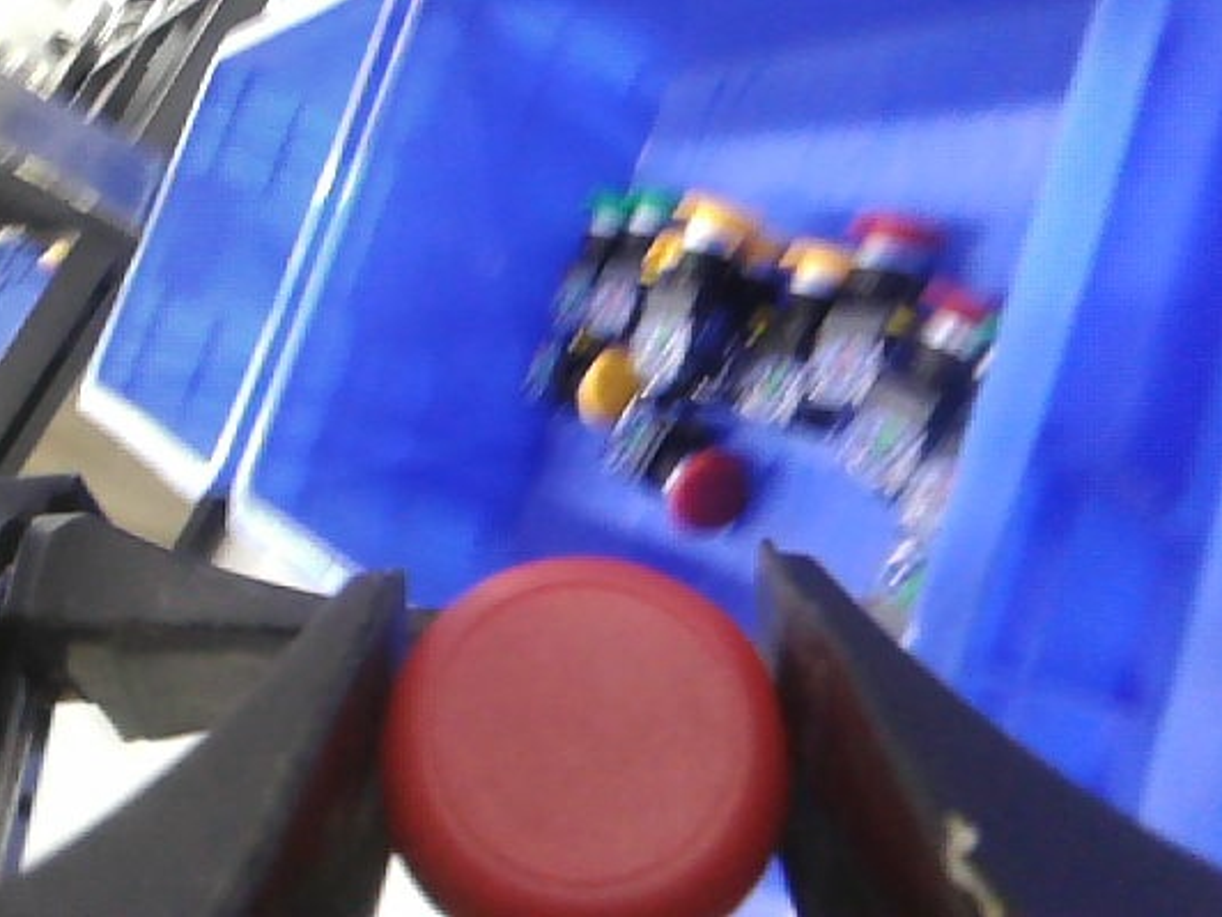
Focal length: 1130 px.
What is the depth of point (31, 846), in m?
0.21
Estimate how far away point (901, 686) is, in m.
0.09
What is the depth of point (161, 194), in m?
0.97
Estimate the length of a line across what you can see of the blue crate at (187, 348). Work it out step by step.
Actual span: about 32.7 cm
Opposite edges: (146, 460), (314, 13)
Apparent span = sqrt((314 - 146)^2 + (460 - 13)^2) = 478 px
